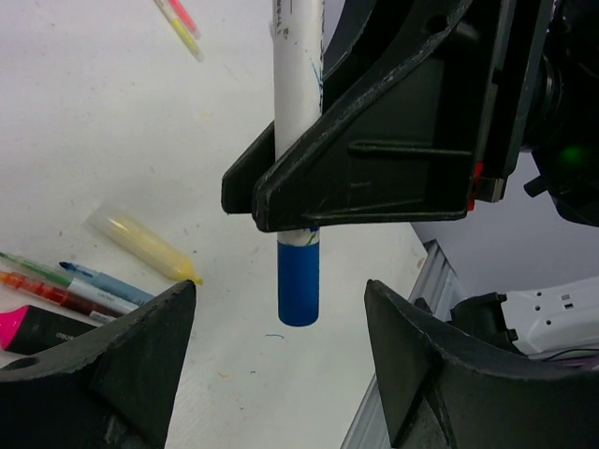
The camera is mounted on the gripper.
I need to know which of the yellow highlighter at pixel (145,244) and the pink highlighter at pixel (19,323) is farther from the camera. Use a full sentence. Measured from the camera, the farther of the yellow highlighter at pixel (145,244) and the pink highlighter at pixel (19,323) is the yellow highlighter.
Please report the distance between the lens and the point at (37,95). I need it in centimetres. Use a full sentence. The range from the camera to the point at (37,95) is 28.0 cm.
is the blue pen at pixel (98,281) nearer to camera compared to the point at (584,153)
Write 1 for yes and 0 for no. 0
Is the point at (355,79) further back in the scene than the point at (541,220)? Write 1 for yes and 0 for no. 0
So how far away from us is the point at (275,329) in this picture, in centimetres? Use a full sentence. From where the picture was taken, the point at (275,329) is about 36.8 cm away.
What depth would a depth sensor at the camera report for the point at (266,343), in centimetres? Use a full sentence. From the look of it, the point at (266,343) is 35.2 cm from the camera.
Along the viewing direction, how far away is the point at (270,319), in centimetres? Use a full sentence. The estimated depth of the point at (270,319) from the camera is 36.6 cm.
